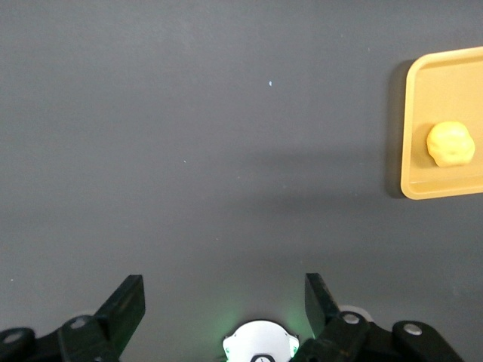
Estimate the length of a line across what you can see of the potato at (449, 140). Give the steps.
Physical size ≈ 8.1 cm
Edges: (447, 122), (453, 165)
Apparent size = √((453 - 447)² + (165 - 122)²) = 43 px
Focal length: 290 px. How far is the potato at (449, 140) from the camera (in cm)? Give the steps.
Distance = focal length · physical size / apparent size = 290 · 8.1 / 43 = 54.6 cm
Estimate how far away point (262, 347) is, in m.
0.658
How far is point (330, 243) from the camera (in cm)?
64.2
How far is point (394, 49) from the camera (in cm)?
50.6
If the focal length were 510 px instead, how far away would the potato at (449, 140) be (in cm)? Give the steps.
Distance = focal length · physical size / apparent size = 510 · 8.1 / 43 = 96.1 cm
